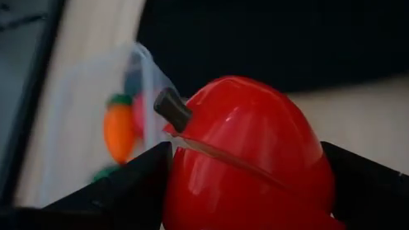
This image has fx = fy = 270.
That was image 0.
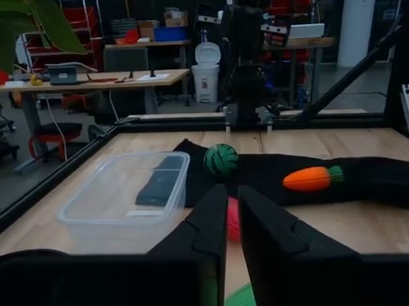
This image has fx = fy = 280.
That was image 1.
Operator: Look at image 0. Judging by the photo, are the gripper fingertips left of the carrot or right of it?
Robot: Right
